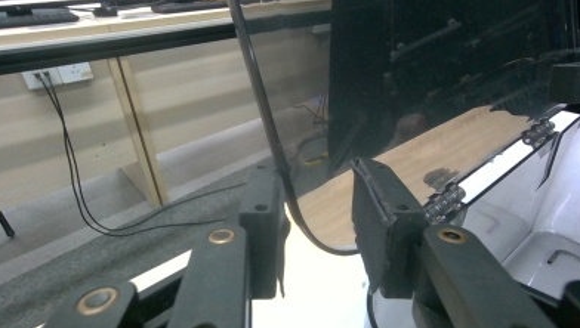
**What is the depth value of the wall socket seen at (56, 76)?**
approximately 94.0 centimeters

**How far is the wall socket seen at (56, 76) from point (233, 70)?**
approximately 62.9 centimeters

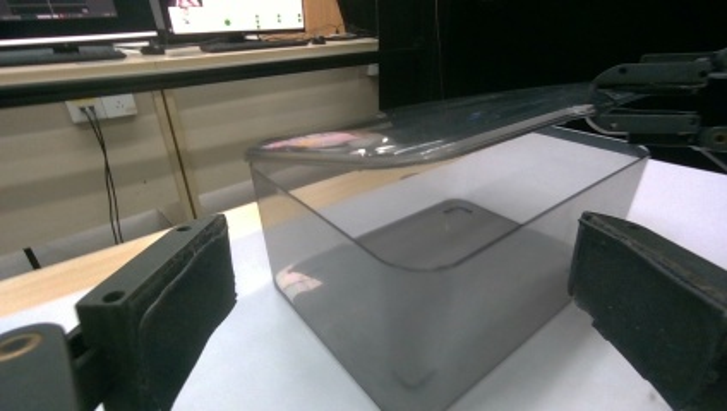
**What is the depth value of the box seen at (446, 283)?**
approximately 14.3 centimeters

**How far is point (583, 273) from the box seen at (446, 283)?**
approximately 5.7 centimeters

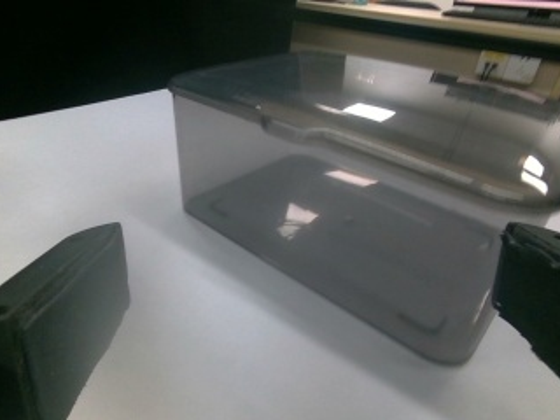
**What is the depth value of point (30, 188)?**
approximately 31.7 centimeters

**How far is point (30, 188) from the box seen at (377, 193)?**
approximately 29.2 centimeters

